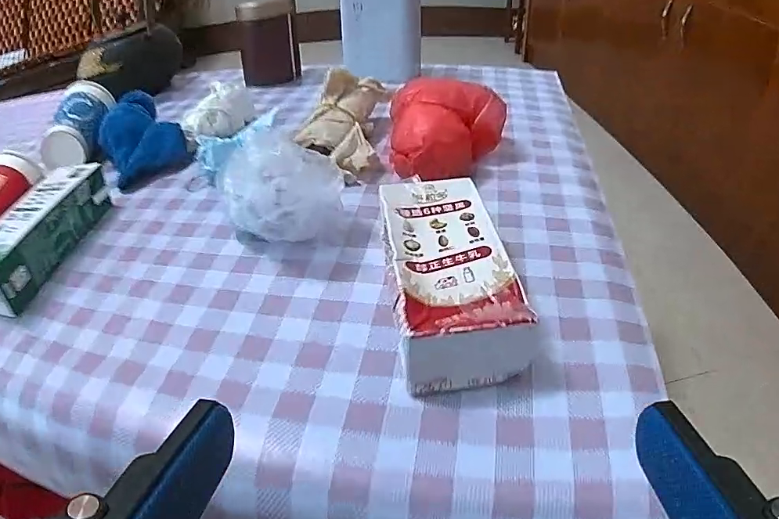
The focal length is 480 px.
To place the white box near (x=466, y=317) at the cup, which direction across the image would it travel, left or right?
left
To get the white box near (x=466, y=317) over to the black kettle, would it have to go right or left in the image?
left
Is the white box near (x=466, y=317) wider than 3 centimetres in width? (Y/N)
Y
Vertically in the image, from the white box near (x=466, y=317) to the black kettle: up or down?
up
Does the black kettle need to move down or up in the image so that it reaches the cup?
down
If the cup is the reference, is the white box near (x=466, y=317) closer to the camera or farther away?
closer
